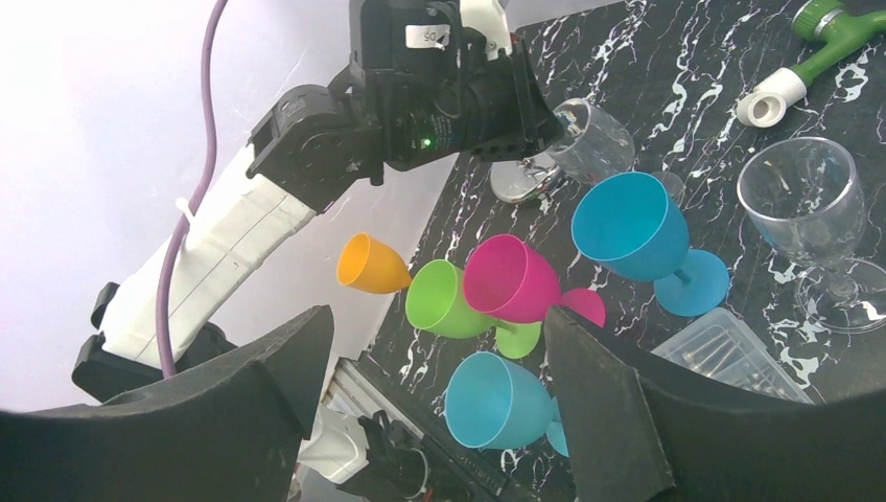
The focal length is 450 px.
Input: Suppose a hand passes sideways just in front of the lens, blocking the blue goblet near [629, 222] later than the blue cup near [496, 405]. From which side, left or right, did it enter?
Output: left
Input: Would pulling the blue cup toward the blue goblet mean dragging it to the right in the image?
Output: yes
Input: Suppose the image is rotated 180 degrees. Which of the blue goblet or the blue cup would end up nearer the top edge?
Output: the blue cup
Input: A scan reads the image's pixels row by row starting from the bottom. Which does it reach first, the blue cup or the blue goblet?
Output: the blue cup
